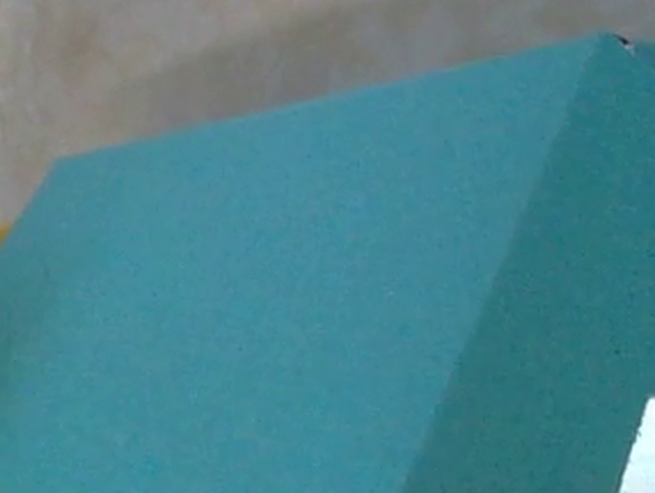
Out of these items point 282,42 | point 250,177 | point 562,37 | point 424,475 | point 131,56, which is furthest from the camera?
point 131,56

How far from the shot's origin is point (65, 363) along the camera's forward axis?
0.15 metres

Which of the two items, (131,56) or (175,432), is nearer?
(175,432)

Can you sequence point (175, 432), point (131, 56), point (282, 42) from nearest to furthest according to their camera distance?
point (175, 432) < point (282, 42) < point (131, 56)

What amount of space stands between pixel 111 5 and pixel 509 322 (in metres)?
0.23

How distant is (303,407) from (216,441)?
0.54 inches

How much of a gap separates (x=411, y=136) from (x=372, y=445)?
4.6cm

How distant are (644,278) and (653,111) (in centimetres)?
2.1

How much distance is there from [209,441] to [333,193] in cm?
3.8

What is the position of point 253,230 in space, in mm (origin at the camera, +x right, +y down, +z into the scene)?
(-11, -3, 135)

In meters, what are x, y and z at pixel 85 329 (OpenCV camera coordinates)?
(-0.041, 0.014, 0.151)

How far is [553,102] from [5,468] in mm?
99

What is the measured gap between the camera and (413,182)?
11.7cm

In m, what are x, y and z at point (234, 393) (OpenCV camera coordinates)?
(-0.012, 0.018, 0.115)

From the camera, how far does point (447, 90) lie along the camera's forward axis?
0.12m

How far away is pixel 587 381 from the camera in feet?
0.33

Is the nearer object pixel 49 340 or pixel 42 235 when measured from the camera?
pixel 49 340

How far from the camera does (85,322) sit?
152 mm

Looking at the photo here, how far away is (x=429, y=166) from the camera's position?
11.7 centimetres

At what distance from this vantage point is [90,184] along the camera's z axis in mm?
187

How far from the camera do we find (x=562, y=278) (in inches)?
3.99

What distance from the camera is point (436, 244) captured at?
0.11 meters

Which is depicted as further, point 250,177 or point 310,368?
point 250,177
